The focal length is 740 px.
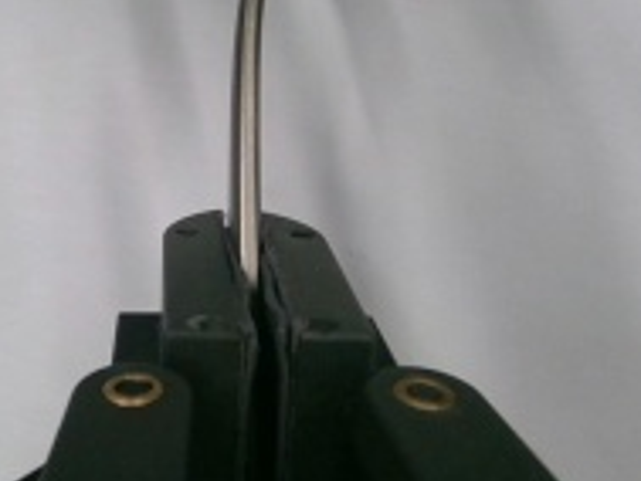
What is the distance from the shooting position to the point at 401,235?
0.506ft

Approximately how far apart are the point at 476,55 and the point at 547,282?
5.3 centimetres

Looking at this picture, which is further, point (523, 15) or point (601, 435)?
point (523, 15)

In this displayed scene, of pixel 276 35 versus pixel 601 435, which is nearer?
pixel 601 435

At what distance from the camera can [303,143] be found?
15.9 centimetres

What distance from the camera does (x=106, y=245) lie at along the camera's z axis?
0.474ft

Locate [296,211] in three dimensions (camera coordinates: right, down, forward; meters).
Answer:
(-0.005, -0.006, 0.153)

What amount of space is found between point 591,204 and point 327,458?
10.6cm

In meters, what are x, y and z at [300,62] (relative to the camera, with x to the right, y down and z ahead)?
(-0.005, -0.040, 0.166)

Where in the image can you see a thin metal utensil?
(252, 28)

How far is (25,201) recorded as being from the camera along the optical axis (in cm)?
14.5

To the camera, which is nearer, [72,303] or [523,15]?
[72,303]

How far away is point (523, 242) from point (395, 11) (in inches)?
2.34

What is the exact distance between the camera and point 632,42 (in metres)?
0.178

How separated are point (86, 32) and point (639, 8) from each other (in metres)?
0.125

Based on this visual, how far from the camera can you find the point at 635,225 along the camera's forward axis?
162 millimetres

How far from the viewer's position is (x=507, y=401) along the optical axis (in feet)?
0.477

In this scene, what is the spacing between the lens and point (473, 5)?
17.7cm
